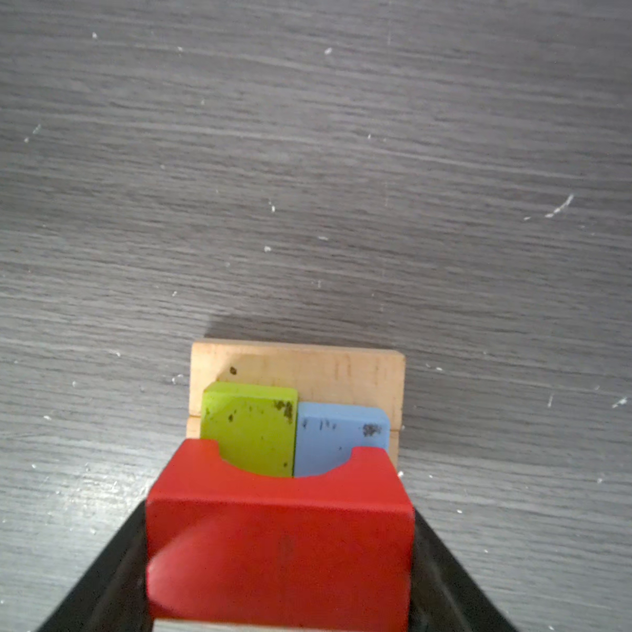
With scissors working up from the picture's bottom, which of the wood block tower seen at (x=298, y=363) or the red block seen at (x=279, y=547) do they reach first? The red block
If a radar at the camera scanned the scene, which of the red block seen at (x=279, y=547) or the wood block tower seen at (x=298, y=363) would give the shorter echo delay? The red block
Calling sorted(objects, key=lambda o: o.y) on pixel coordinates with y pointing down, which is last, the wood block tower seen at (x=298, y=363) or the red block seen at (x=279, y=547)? The red block
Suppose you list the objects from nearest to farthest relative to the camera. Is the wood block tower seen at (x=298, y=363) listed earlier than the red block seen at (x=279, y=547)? No
